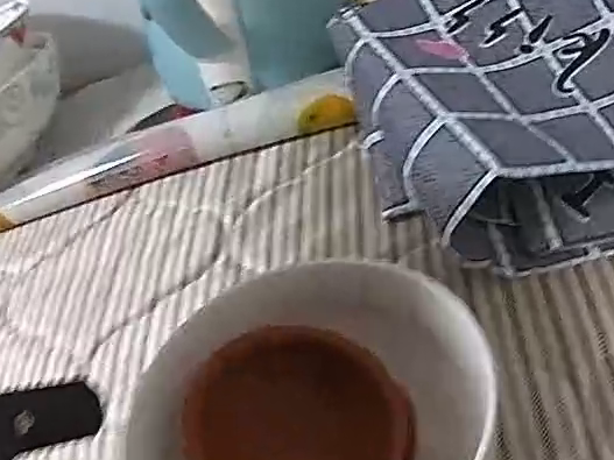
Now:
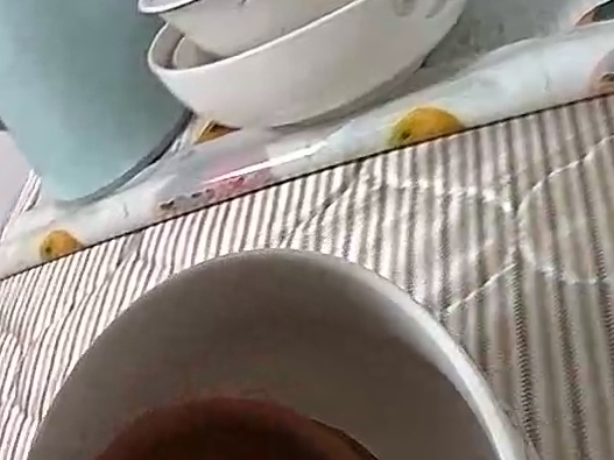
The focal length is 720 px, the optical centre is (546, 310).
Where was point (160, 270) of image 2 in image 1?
out of view
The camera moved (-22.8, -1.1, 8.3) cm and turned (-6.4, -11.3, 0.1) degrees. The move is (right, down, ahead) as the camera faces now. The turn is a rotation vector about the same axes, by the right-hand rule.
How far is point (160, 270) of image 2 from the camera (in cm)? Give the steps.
Match in image 1: out of view, so can't triangulate
Depth ≈ 34.9 cm
